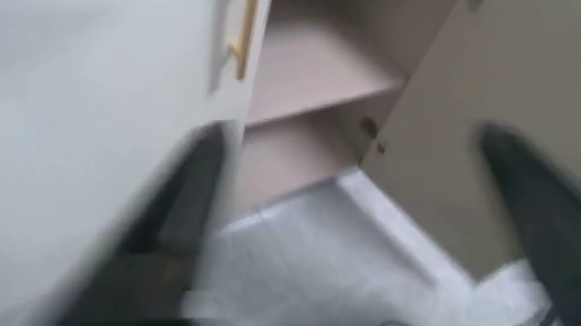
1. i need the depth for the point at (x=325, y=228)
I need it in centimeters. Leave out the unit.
100.9
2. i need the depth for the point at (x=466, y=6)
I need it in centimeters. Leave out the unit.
61.5
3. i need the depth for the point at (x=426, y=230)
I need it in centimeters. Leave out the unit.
90.7
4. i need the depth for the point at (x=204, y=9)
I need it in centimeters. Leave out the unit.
38.8
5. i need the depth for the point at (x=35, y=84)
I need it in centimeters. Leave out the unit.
36.2
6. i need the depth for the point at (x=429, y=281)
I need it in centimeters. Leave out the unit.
103.1
